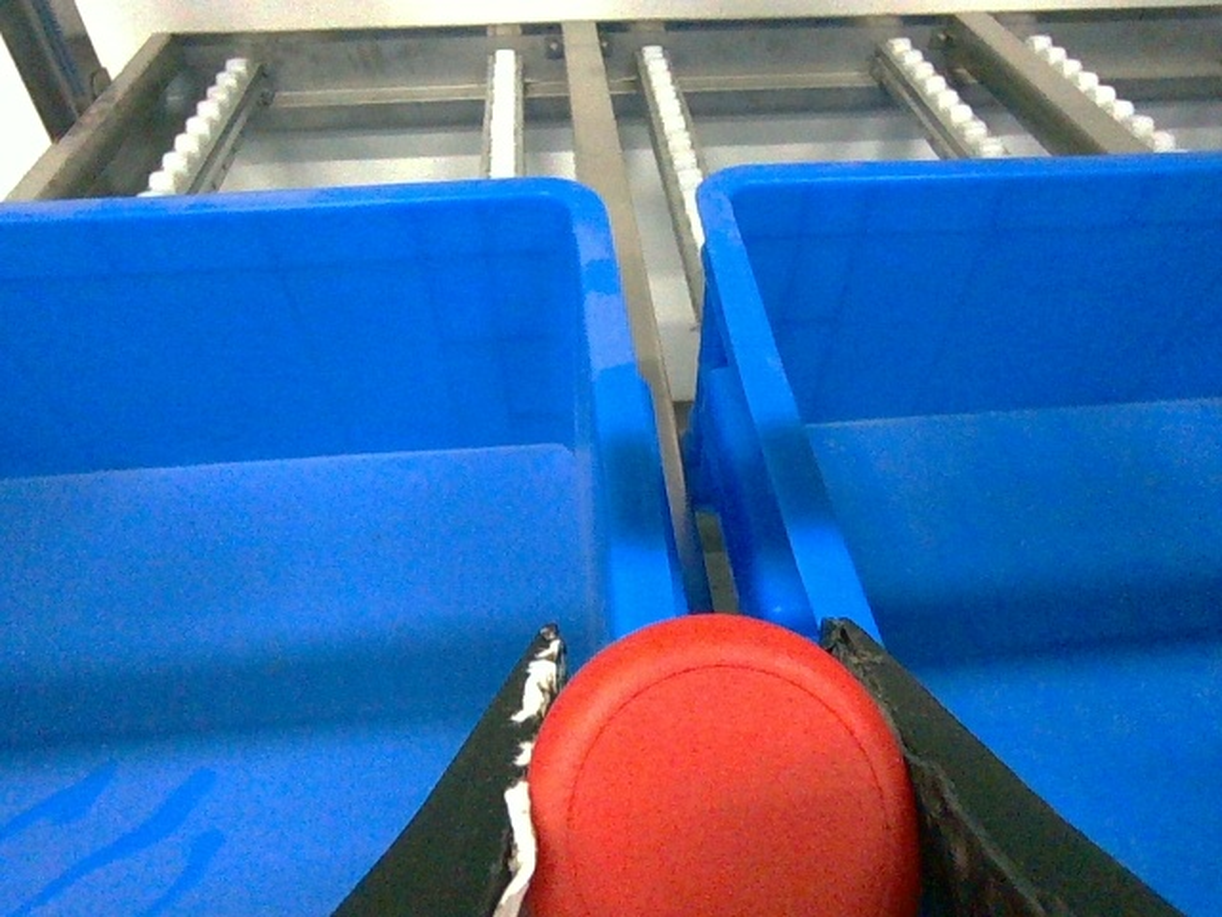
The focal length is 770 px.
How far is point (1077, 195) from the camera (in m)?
0.350
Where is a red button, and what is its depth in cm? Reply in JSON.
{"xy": [722, 772], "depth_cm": 6.8}
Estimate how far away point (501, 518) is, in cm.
40.5
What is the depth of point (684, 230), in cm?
64.7
